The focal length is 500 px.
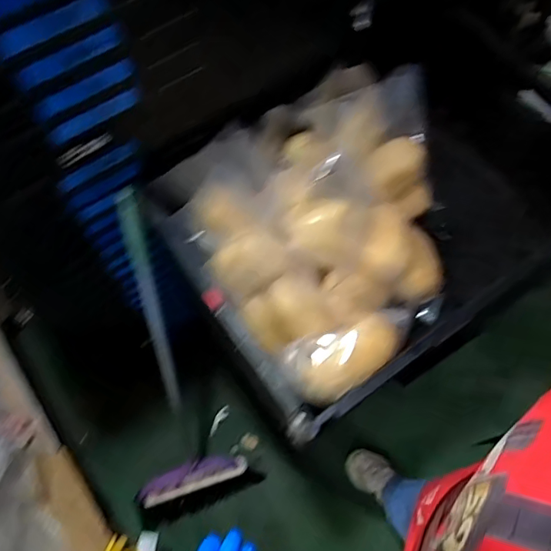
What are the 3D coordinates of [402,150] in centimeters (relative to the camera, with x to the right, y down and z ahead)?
(19.1, -18.8, 76.1)

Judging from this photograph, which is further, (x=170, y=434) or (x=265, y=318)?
(x=170, y=434)

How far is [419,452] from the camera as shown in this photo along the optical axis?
4.067 feet

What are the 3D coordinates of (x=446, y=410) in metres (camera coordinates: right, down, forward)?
(0.423, 0.333, 1.245)

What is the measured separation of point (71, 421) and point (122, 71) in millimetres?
1035

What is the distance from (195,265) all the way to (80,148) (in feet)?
0.614

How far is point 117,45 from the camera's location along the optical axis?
50.6 cm

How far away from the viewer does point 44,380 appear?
127.5 centimetres

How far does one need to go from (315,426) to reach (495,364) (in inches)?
35.87

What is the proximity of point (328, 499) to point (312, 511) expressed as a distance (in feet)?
0.155

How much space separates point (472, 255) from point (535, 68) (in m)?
0.298

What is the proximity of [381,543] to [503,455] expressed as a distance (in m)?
0.984

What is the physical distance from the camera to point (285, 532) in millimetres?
1192

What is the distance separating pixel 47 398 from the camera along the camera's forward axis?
51.30 inches

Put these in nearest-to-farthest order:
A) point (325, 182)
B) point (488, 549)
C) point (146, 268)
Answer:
point (488, 549), point (325, 182), point (146, 268)

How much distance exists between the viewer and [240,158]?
2.193ft

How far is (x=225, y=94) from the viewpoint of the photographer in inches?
39.42

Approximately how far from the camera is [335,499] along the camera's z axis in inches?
46.75

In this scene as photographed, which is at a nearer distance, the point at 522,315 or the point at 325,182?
the point at 325,182

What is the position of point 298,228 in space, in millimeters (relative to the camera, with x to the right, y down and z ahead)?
(33, -65, 708)

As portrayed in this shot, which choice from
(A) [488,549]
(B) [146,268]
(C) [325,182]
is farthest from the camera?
(B) [146,268]

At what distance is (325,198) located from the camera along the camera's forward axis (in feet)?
2.298

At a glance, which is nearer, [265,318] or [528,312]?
[265,318]
